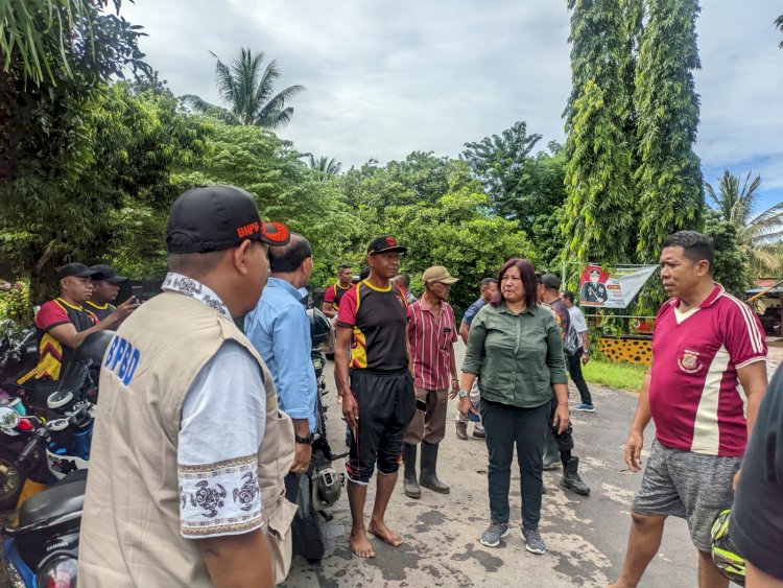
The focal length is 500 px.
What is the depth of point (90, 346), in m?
3.417
